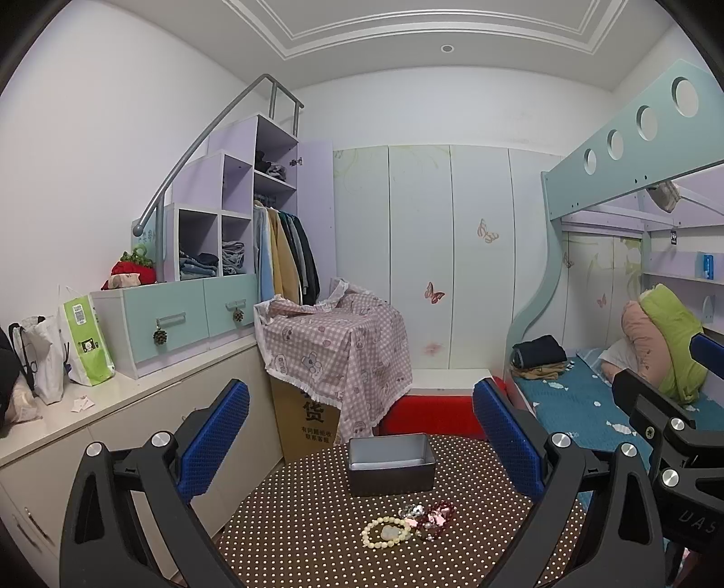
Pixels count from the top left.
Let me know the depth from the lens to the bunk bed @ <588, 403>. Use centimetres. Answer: Approx. 97.6 cm.
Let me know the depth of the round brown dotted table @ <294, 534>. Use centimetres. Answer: Approx. 30.6 cm.
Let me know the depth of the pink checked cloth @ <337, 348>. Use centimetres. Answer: Approx. 108.2 cm.
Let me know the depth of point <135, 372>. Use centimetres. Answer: Approx. 67.1 cm.
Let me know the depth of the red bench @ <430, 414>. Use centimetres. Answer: Approx. 146.7 cm.
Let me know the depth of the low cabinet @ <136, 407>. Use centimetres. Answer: Approx. 57.1 cm.
